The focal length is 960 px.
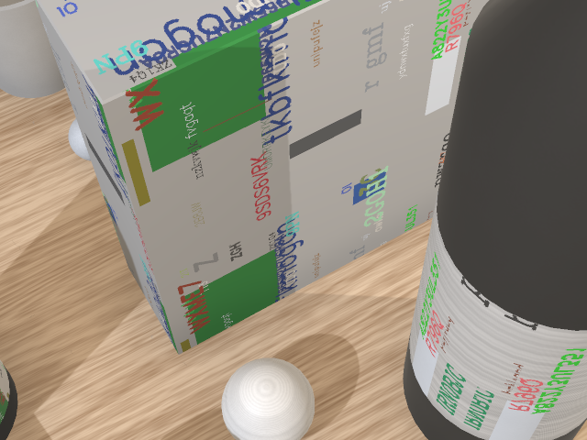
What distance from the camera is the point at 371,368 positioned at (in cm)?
47.2

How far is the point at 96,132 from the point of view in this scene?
35.3cm

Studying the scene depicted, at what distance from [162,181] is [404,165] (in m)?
0.138

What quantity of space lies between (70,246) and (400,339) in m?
0.181

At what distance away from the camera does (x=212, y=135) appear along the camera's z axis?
1.152 ft

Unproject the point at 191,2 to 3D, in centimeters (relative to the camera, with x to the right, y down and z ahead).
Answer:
(-3.5, -7.4, 32.8)

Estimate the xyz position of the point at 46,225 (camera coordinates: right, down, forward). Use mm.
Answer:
(-134, 3, 518)

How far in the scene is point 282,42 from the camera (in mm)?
332

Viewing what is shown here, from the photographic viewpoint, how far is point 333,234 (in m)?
0.466

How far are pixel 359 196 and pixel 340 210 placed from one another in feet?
0.035

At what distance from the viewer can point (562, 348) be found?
32.4 centimetres

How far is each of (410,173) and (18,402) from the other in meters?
0.220

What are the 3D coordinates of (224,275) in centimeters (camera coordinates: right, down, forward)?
(-3.2, 2.5, 43.9)

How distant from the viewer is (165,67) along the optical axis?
1.028 ft

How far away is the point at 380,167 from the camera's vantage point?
1.442 ft

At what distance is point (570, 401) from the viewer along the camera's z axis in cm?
36.9
